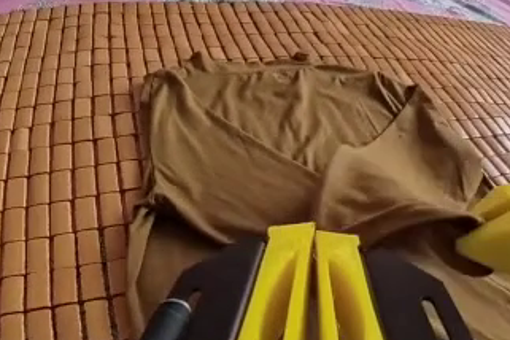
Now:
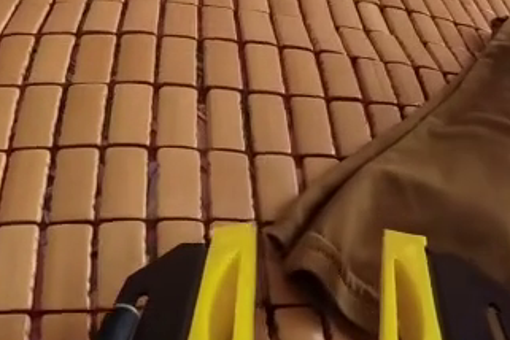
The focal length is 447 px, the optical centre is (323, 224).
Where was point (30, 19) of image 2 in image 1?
[68, 287]
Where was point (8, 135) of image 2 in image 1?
out of view
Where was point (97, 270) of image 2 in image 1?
out of view
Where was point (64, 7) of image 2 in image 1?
[88, 270]
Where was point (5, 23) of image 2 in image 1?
[49, 290]
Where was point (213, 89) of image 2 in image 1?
hidden
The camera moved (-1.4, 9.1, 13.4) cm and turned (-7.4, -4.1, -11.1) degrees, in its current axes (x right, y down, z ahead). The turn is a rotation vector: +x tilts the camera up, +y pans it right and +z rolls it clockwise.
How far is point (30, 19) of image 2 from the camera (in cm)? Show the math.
Same point in image 1: (68, 287)
Lens distortion: too large to triangulate
Depth by eye ~ 21.9 cm
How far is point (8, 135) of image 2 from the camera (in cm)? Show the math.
Same point in image 1: out of view, so can't triangulate
Depth by eye ~ 18.5 cm
